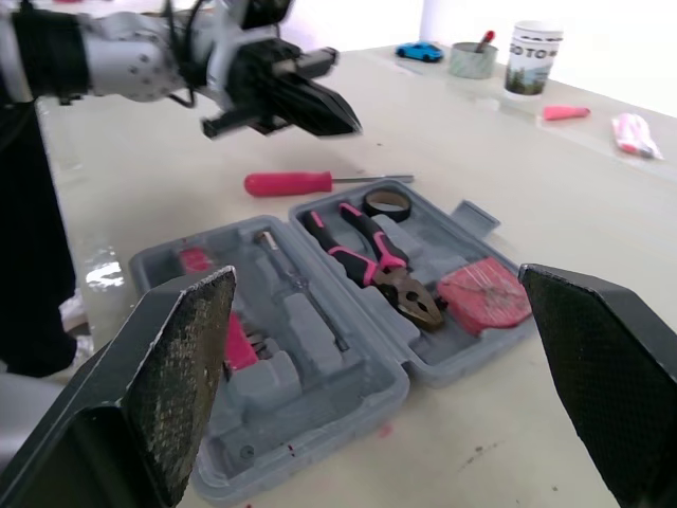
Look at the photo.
The black tape roll near (388, 201) appears at a camera distance of 14.4 in.
From the viewpoint, the surface at (273, 398) is farther than the surface at (248, 471) by approximately 1.3 in.
Measured from the camera, the surface at (312, 209) is 13.9 in away.
